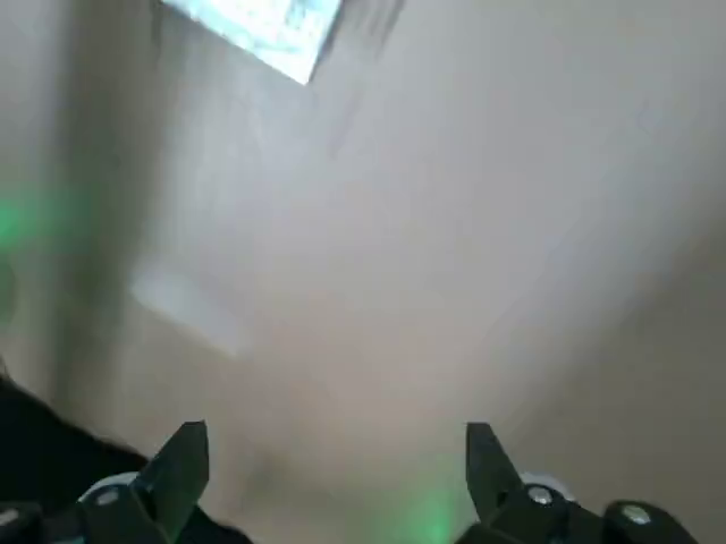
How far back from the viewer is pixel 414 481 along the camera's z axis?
0.558 metres

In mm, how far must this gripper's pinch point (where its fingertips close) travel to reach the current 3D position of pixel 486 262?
312

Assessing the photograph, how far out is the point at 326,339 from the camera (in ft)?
1.702

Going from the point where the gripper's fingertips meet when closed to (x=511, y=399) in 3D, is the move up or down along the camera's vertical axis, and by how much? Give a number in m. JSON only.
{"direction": "down", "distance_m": 0.082}

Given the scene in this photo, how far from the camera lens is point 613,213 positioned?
0.383 metres

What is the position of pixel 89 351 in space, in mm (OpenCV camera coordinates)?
(-411, 117, 651)

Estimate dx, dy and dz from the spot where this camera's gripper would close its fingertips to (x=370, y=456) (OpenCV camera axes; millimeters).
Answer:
(16, 180, 408)

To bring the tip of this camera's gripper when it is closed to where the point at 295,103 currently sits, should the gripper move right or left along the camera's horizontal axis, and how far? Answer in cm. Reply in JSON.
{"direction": "left", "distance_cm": 5.9}

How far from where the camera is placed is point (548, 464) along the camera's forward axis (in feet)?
1.614

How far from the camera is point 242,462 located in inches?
25.20

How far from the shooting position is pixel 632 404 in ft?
1.439

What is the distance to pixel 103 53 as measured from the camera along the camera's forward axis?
1.542 feet

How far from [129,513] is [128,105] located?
1.664ft

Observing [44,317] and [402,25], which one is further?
[44,317]

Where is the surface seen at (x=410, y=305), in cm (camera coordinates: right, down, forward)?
(4.9, 3.4, 47.2)

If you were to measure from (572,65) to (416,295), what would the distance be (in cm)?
25.0

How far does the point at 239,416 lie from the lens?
0.607m

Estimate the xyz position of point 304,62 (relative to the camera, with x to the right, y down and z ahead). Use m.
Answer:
(-0.056, -0.199, 0.411)

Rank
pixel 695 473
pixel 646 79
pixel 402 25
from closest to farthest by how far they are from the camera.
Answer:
pixel 646 79
pixel 402 25
pixel 695 473

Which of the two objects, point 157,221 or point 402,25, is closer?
point 402,25

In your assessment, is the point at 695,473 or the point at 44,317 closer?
the point at 695,473

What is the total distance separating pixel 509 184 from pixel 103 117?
1.485ft

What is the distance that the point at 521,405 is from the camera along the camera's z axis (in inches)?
18.71

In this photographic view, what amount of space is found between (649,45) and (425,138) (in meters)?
0.184

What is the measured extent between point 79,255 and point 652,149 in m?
0.663

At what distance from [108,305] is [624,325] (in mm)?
630

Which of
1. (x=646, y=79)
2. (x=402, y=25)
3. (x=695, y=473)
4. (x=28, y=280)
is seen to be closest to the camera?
(x=646, y=79)
